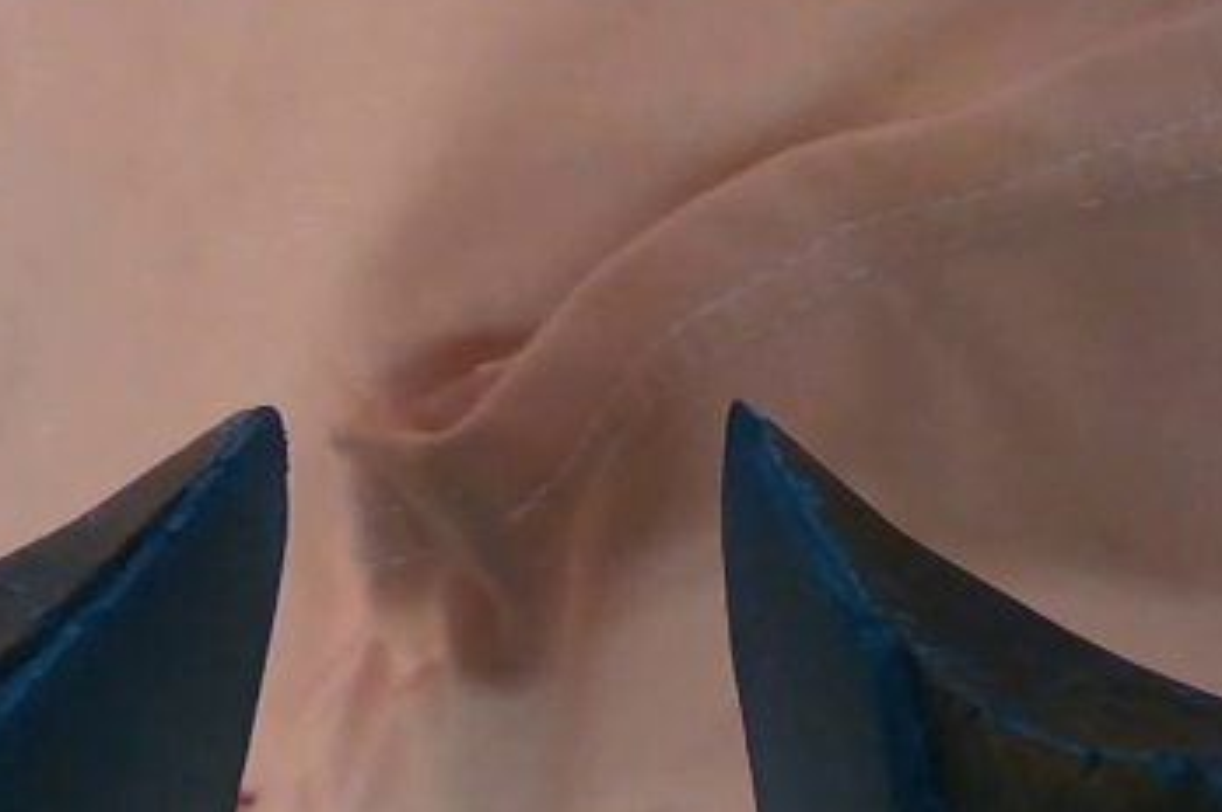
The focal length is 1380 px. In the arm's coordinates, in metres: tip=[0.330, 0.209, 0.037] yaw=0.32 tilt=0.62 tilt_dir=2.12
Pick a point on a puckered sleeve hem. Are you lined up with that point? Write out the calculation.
Puckered sleeve hem: pixel (975, 236)
Spot straight below the gripper: (534, 380)
Gap right in the image ≈ 0.051 m
Gap up in the image ≈ 0.021 m
Image right, in the arm's axes = (cos(yaw), sin(yaw)) = (cos(0.32), sin(0.32)) = (0.949, 0.315)
Image up, in the arm's axes = (-sin(yaw), cos(yaw)) = (-0.315, 0.949)
Move = gap right · image right + gap up · image up = 0.051 · (0.949, 0.315) + 0.021 · (-0.315, 0.949) = (0.042, 0.036) m
Target = tip + move = (0.330, 0.209) + (0.042, 0.036) = (0.372, 0.245) m
Distance to move = √(0.042² + 0.036²) = 0.055 m
Lined up (within 0.02 m)? 0.055 ≥ 0.02, so no
